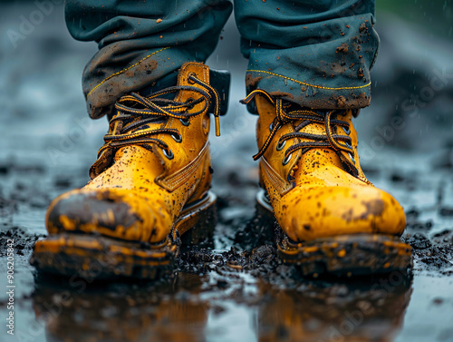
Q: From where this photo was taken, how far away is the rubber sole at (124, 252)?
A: 522 mm.
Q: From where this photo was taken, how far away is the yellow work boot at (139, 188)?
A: 579 mm.
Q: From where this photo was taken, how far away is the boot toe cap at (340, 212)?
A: 539 mm.
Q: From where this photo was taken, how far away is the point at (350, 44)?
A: 659 mm.
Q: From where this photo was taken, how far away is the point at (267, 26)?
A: 686 mm.
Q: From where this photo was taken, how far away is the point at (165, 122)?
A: 655 mm.
